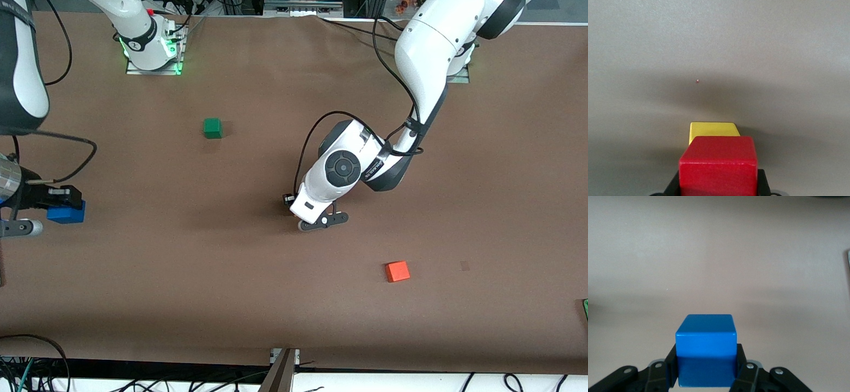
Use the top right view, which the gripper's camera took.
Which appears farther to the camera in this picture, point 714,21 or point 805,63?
point 805,63

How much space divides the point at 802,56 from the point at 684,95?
13.8 centimetres

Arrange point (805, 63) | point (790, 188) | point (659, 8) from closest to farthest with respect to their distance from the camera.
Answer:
point (659, 8) < point (805, 63) < point (790, 188)

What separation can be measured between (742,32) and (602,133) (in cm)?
18.1

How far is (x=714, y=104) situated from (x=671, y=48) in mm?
73

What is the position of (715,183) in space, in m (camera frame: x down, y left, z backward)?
(0.054, 0.002, -0.126)

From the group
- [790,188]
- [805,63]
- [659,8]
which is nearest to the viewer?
[659,8]

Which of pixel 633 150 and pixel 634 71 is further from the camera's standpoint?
pixel 633 150

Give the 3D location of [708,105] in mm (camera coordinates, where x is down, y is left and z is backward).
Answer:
(8, 11, -225)

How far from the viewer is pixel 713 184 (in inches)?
4.97

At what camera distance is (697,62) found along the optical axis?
0.21m

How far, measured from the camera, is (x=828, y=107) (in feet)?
0.79

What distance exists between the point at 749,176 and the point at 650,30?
0.16 m

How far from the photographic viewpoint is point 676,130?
22.9 centimetres

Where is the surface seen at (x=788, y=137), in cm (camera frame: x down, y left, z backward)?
(4.9, -8.8, -24.7)

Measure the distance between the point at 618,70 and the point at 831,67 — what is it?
0.23m

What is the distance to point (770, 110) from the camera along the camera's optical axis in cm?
23.5

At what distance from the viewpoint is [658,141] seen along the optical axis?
23.0 cm

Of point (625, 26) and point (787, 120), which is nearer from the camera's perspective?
point (625, 26)

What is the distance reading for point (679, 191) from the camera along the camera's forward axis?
5.24 inches

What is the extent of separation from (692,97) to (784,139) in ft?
0.41

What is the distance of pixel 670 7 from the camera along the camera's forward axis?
0.644 feet

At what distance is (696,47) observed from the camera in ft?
0.68
